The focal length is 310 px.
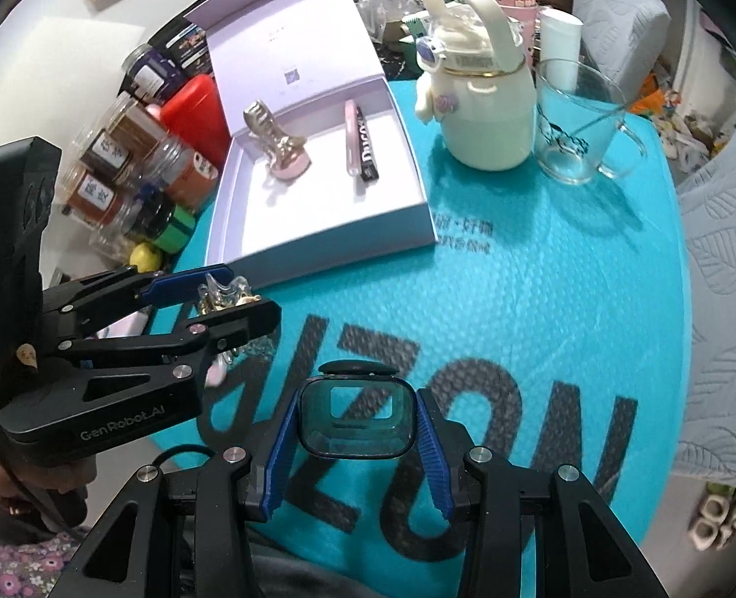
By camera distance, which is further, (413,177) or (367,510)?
(413,177)

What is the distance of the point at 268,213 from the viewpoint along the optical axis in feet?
1.144

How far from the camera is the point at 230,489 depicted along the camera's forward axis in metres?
0.058

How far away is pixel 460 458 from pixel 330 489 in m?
0.196

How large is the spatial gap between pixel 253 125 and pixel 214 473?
32.9cm

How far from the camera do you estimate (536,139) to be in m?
0.239

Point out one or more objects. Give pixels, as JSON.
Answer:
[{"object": "clear glass mug", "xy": [577, 130]}, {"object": "small dark-tinted square container", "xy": [354, 417]}]

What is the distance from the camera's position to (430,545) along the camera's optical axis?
0.178 m

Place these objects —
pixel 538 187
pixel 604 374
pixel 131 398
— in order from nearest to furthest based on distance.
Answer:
pixel 131 398
pixel 604 374
pixel 538 187

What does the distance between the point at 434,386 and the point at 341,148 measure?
0.297 meters

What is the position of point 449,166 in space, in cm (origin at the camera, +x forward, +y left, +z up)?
(29.6, -8.7, 14.2)

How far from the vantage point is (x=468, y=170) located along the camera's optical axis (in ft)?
0.943

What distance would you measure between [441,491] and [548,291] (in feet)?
0.700

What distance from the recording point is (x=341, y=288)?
0.929 feet

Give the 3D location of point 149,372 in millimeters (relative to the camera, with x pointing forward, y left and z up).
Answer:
(81, 73, -24)

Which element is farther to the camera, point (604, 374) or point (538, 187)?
point (538, 187)

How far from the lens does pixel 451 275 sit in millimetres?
255

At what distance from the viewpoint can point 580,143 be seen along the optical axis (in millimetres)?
191
